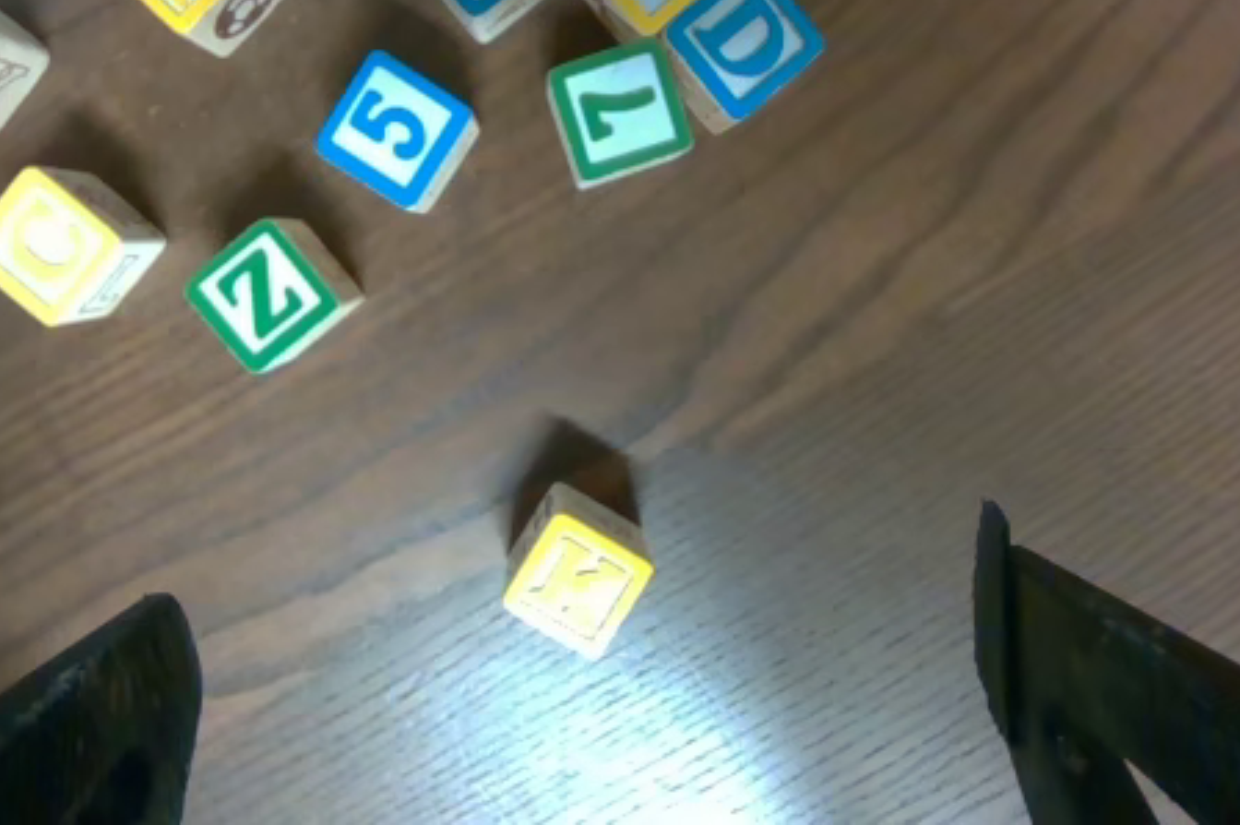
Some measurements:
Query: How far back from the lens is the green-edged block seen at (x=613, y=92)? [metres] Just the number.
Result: 0.226
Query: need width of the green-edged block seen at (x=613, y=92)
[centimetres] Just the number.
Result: 3.1
